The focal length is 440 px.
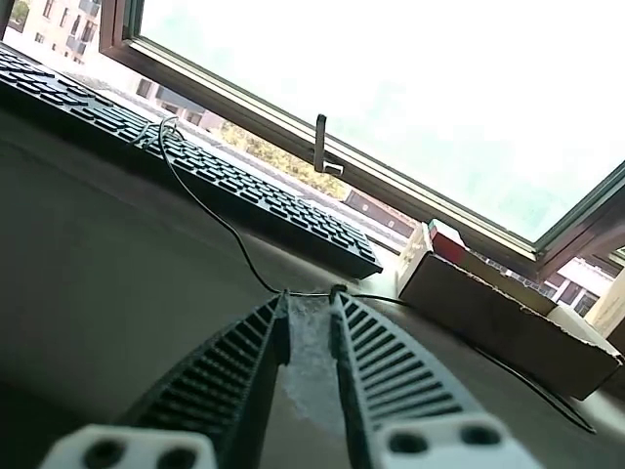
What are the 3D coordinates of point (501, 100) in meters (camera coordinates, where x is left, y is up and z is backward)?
(-0.279, 0.198, -0.654)

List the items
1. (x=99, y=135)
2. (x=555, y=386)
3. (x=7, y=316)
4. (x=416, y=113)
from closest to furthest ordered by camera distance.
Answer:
(x=99, y=135) → (x=555, y=386) → (x=7, y=316) → (x=416, y=113)

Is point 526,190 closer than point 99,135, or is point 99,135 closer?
point 99,135

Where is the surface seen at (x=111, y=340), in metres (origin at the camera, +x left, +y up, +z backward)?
(0.197, -0.104, -0.434)

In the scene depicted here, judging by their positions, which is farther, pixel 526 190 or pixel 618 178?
pixel 526 190

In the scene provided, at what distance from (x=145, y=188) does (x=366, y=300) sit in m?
0.21

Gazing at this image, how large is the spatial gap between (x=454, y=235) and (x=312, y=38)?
15.67 inches

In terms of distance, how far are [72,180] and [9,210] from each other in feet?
0.25

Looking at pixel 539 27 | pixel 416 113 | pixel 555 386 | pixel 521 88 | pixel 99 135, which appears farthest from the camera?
pixel 416 113

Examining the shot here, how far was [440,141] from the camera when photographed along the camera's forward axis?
0.72 meters

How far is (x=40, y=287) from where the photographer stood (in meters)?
0.42

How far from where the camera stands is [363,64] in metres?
0.67

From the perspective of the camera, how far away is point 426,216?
76.4 centimetres

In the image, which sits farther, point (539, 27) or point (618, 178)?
point (618, 178)

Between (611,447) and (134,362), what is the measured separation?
1.491ft

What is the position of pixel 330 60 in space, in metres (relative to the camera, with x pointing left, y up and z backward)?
(-0.027, 0.267, -0.678)

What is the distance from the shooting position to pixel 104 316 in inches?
16.79

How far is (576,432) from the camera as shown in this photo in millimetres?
396

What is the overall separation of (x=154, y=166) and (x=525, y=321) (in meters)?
0.33

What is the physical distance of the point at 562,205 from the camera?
729 millimetres

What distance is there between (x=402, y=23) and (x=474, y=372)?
1.564 feet

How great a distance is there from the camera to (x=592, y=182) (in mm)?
693

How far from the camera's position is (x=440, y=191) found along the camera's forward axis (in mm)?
772
